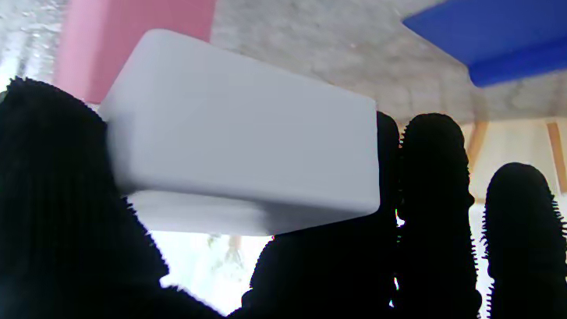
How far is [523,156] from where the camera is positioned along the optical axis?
481 mm

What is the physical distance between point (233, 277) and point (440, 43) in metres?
0.609

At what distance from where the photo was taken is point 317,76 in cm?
44.9

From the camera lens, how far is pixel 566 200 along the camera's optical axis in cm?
42.4

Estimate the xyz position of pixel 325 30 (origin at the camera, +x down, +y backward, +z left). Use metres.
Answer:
(-0.101, -0.335, -0.034)

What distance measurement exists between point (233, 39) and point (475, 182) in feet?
1.116

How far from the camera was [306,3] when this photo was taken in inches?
11.66

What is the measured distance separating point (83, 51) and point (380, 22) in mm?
192

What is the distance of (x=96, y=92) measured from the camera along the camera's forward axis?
0.696 ft

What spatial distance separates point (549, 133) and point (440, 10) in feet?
0.979

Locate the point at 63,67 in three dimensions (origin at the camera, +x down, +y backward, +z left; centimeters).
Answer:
(-4.7, -23.6, 11.1)

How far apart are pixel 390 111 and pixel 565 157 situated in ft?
0.709

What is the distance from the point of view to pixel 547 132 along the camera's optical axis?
0.471 meters

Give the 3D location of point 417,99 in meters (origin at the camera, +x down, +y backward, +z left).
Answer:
(-0.070, -0.476, -0.156)

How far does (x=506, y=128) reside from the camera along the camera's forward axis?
20.06 inches

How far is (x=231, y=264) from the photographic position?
81.3 cm

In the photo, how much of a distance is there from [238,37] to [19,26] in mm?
214

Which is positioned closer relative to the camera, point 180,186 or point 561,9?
point 180,186

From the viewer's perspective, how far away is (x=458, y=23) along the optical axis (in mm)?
277
